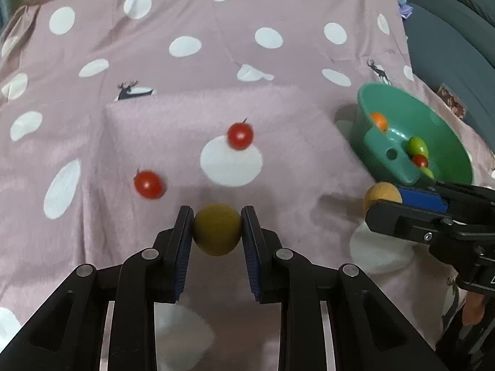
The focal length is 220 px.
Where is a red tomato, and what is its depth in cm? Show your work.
Position in the image: (148, 184)
Edge pixels: (149, 170), (149, 198)
Apparent span = 198 - 170 = 28 px
Actual span ≈ 2.6 cm
Distance = focal length · actual span / apparent span = 220 · 2.6 / 28 = 20.4 cm
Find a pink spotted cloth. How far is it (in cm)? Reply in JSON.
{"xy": [198, 51], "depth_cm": 42.3}
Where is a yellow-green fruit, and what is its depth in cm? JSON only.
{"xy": [216, 229], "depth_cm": 10.4}
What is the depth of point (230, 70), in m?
0.380
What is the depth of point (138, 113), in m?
0.262
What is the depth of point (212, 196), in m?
0.214
